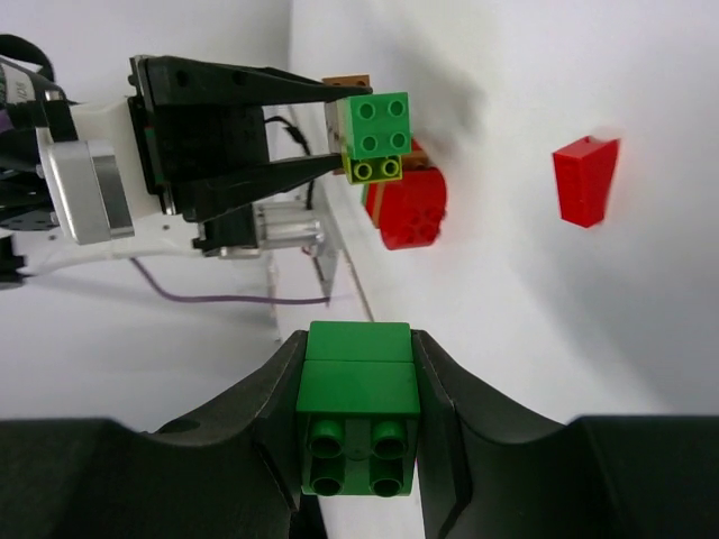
Does the gap between the lens and the spot at pixel (551, 361) exceed 20 inches? -> No.
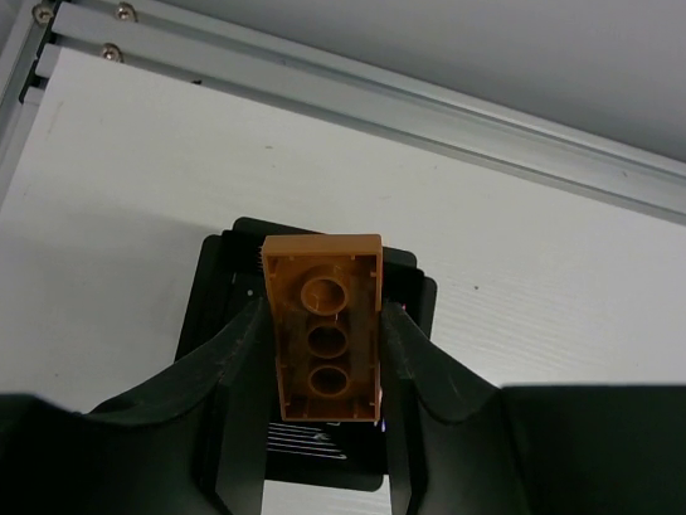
Does the gap between the lens and the spot at pixel (444, 335) exceed 5.6 inches? -> Yes.
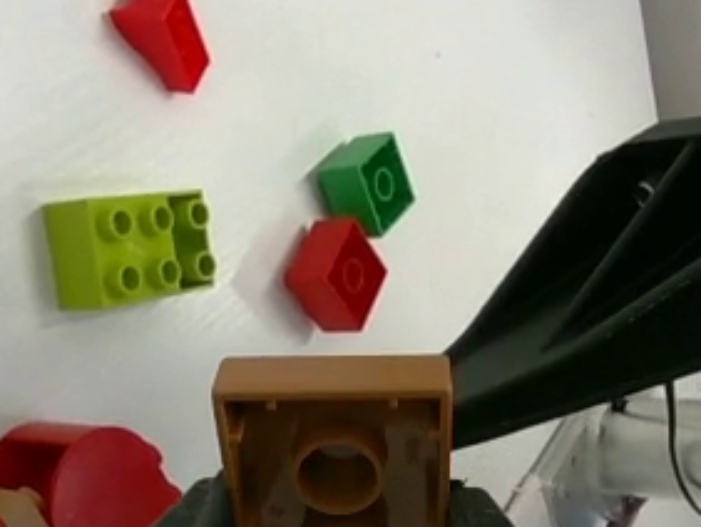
Does the gap between the lens and the spot at pixel (515, 384) exceed 3 inches? -> Yes.
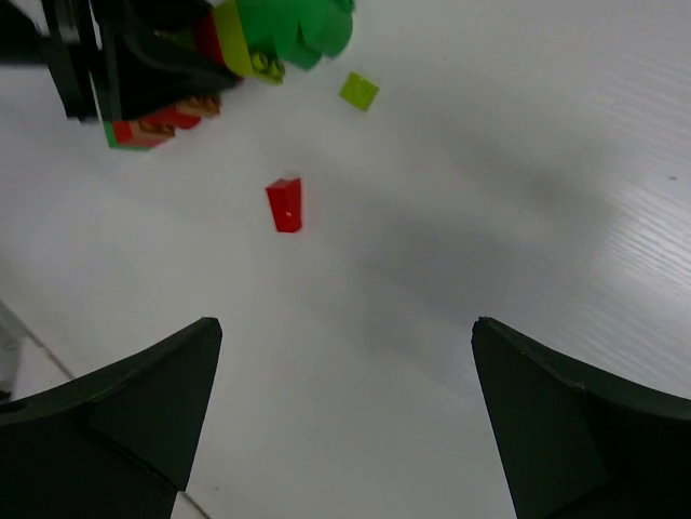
Does the gap between the lens and the spot at pixel (639, 103) exceed 3.7 inches? -> Yes.
